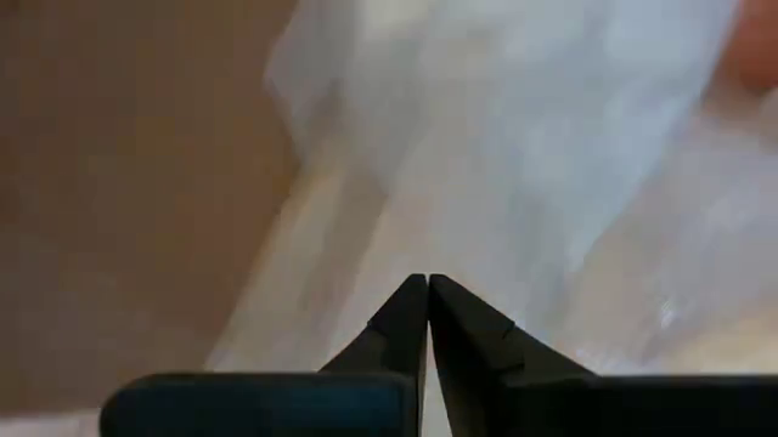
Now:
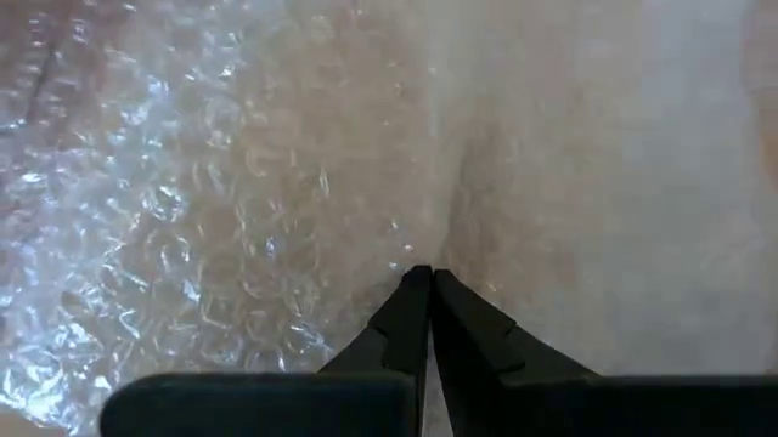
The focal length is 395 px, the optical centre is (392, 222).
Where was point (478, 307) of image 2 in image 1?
on the gripper
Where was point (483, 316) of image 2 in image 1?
on the gripper
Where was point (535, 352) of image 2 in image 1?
on the gripper
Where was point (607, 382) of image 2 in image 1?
on the gripper
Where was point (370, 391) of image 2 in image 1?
on the gripper
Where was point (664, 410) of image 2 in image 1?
on the gripper
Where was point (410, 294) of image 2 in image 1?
on the gripper
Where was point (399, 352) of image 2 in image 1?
on the gripper
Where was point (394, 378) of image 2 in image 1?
on the gripper
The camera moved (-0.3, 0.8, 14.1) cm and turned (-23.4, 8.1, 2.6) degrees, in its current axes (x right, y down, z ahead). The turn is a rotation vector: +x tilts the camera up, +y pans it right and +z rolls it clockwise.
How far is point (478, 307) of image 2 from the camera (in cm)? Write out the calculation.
Same point in image 1: it moves with the camera, so can't triangulate
Estimated depth ≈ 8.2 cm
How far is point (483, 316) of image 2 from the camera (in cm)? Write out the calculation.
Same point in image 1: it moves with the camera, so can't triangulate
Estimated depth ≈ 7.8 cm
